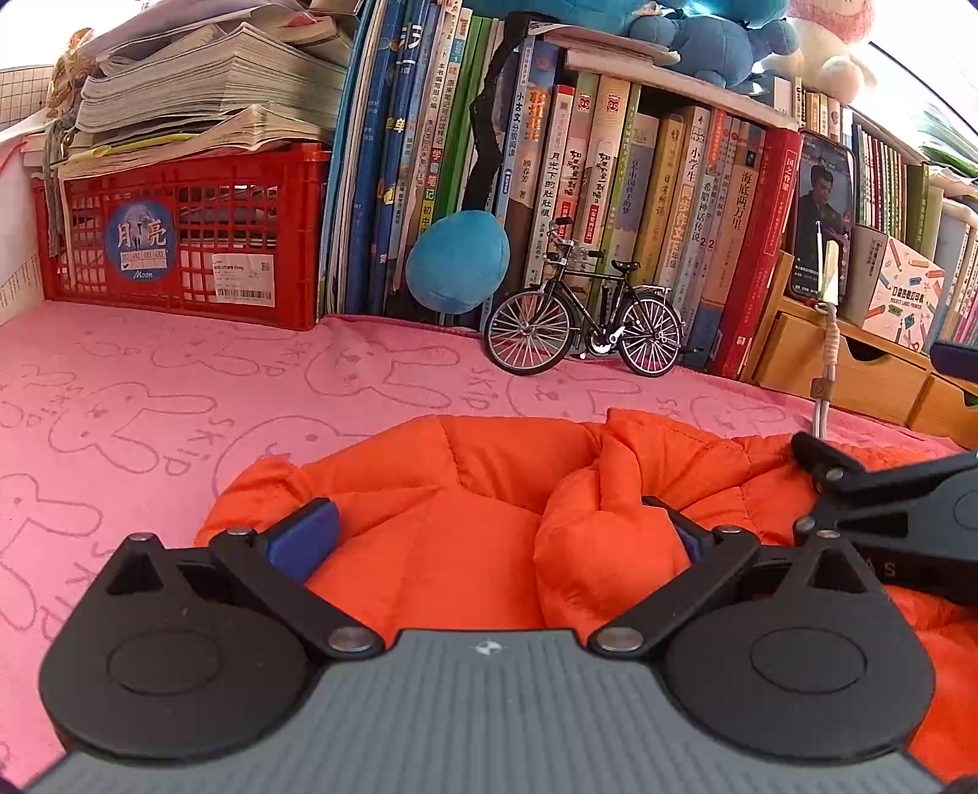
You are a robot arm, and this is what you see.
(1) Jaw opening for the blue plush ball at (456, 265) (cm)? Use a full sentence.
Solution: The span of the blue plush ball at (456, 265) from edge to edge is 7.6 cm.
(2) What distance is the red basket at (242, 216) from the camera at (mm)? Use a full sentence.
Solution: The distance between the lens and the red basket at (242, 216) is 291 mm.
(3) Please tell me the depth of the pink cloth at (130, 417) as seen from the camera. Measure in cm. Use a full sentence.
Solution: Measured from the camera, the pink cloth at (130, 417) is 20.1 cm away.
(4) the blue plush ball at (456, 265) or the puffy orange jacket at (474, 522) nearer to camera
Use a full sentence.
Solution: Between the puffy orange jacket at (474, 522) and the blue plush ball at (456, 265), the nearer to the camera turns out to be the puffy orange jacket.
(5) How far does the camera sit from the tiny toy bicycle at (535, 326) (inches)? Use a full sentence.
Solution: The tiny toy bicycle at (535, 326) sits 12.6 in from the camera.
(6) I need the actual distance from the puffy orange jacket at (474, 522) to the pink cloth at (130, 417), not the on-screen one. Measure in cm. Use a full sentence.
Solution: The actual distance between the puffy orange jacket at (474, 522) and the pink cloth at (130, 417) is close to 21.2 cm.
